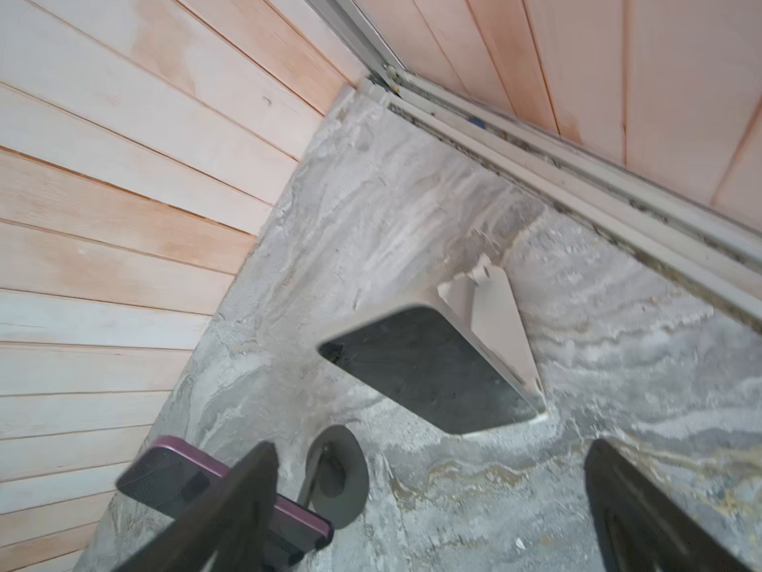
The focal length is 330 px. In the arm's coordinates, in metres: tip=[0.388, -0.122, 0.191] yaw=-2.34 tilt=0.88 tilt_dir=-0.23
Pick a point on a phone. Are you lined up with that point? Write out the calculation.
Phone: at (169, 476)
Spot straight below the gripper: (556, 399)
Error right in the image ≈ -0.231 m
Error up in the image ≈ -0.045 m
Image right, in the arm's axes = (cos(yaw), sin(yaw)) = (cos(-2.34), sin(-2.34)) = (-0.696, -0.718)
Image up, in the arm's axes = (-sin(yaw), cos(yaw)) = (0.718, -0.696)
Move = error right * image right + error up * image up = -0.231 * (-0.696, -0.718) + (-0.045) * (0.718, -0.696) = (0.128, 0.197) m
Goal = tip + move = (0.388, -0.122) + (0.128, 0.197) = (0.516, 0.075) m
Distance to move = sqrt(0.128^2 + 0.197^2) = 0.235 m
Lined up (within 0.02 m)? 0.235 >= 0.02, so no
